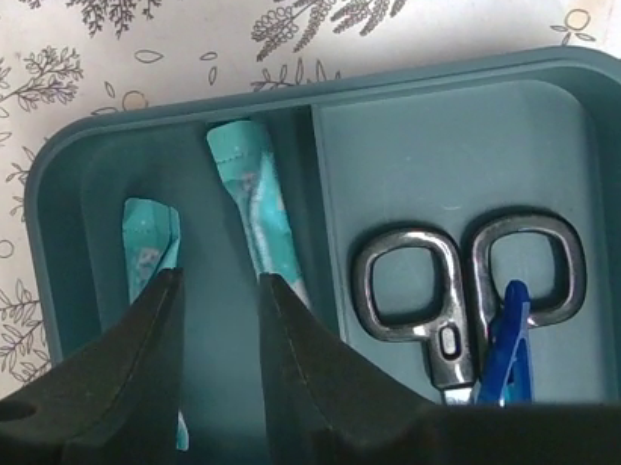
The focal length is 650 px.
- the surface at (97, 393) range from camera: 7.8 cm.
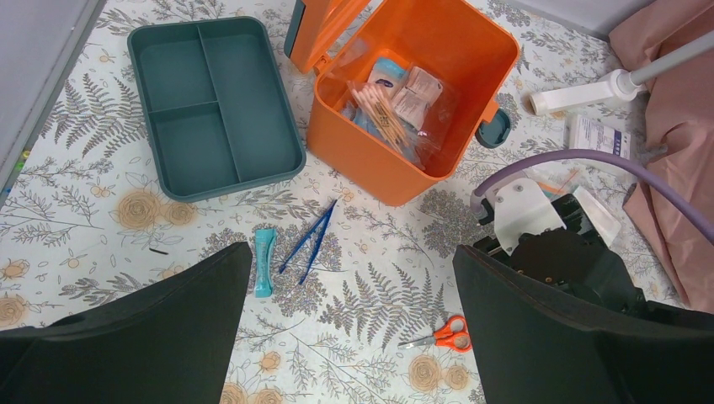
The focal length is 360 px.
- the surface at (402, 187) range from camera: 38.3 cm.
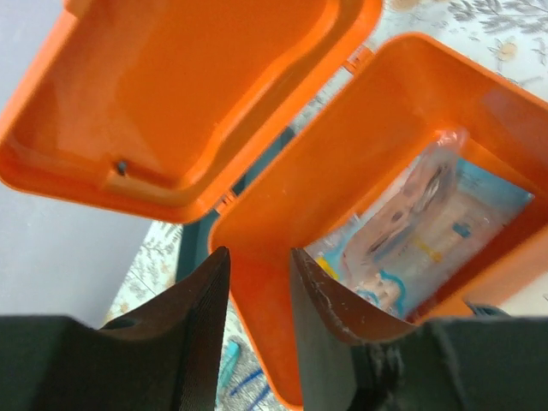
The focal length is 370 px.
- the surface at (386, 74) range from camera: 27.0 cm.
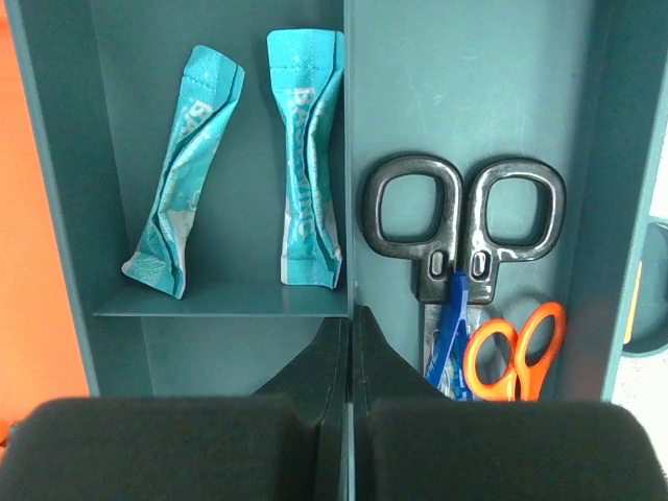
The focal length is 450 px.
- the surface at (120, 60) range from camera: 14.2 cm.
